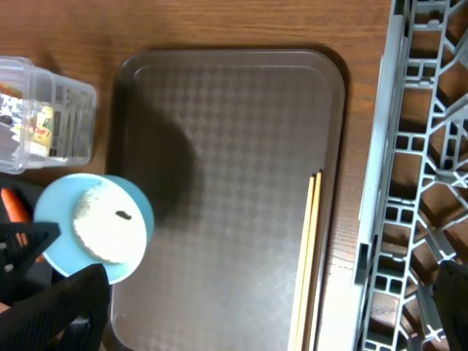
Q: distance gripper fingertips→the chopstick at <301, 318>?
A: 27.3 cm
